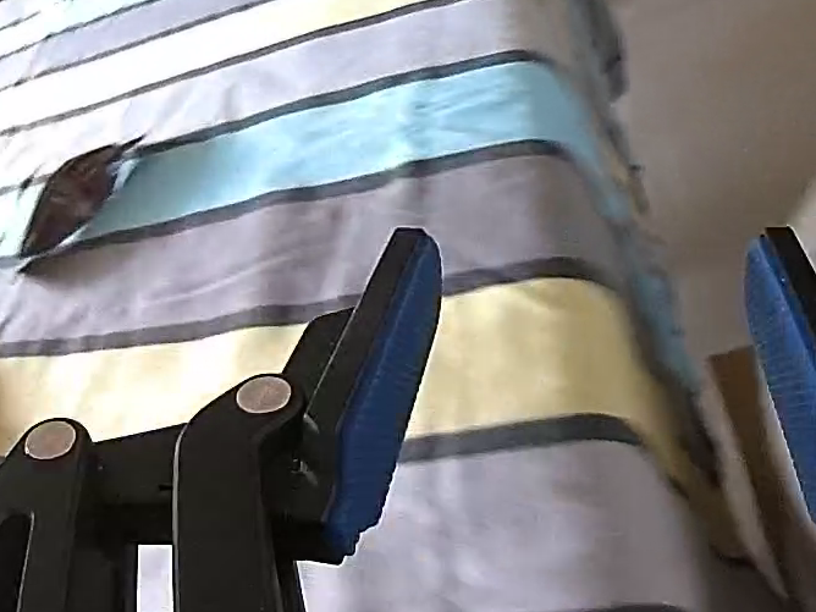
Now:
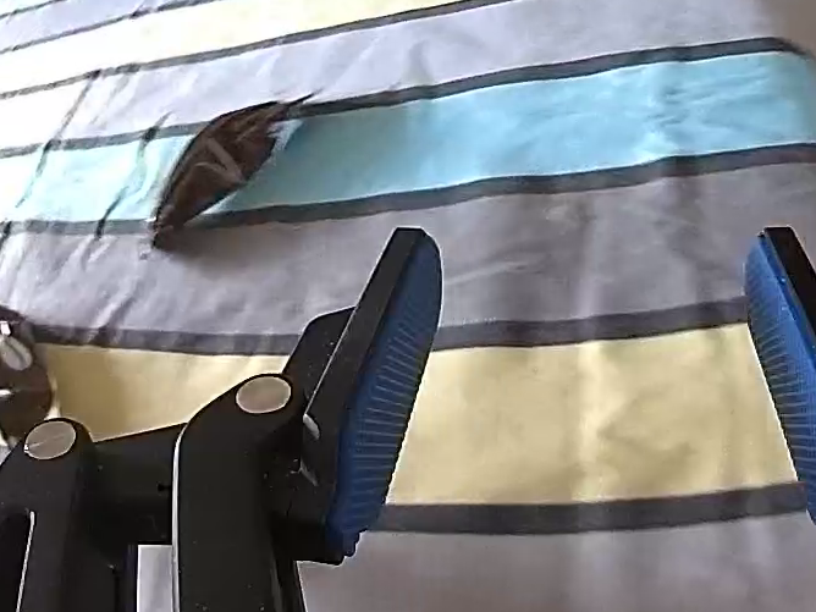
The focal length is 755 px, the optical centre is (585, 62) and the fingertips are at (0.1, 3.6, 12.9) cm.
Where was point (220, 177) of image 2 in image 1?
[72, 211]
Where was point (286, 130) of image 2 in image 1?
[123, 168]
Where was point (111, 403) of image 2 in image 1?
out of view
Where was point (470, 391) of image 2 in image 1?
[244, 362]
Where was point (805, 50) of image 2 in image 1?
[550, 58]
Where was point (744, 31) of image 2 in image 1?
[492, 47]
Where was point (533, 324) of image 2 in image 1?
[291, 306]
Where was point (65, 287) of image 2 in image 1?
out of view
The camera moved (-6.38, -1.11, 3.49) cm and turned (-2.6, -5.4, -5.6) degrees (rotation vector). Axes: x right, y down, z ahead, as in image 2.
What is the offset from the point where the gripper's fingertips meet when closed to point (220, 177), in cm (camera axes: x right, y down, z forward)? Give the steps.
In image 1: (72, 211)
Lens distortion: too large to triangulate
Estimated depth ≈ 24.5 cm
Right of the camera ≈ -13.0 cm
Down from the camera ≈ 4.1 cm
From the fingertips = (right, down, depth) − fingertips = (-13.0, 4.1, 24.5) − (0.1, 3.6, 12.9) = (-13.1, 0.5, 11.6) cm
Between the fingers? no
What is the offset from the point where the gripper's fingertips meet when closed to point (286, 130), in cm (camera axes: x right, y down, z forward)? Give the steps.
In image 1: (123, 168)
Lens distortion: too large to triangulate
Estimated depth ≈ 27.1 cm
Right of the camera ≈ -11.4 cm
Down from the camera ≈ 2.6 cm
From the fingertips = (right, down, depth) − fingertips = (-11.4, 2.6, 27.1) − (0.1, 3.6, 12.9) = (-11.5, -1.0, 14.2) cm
Between the fingers? no
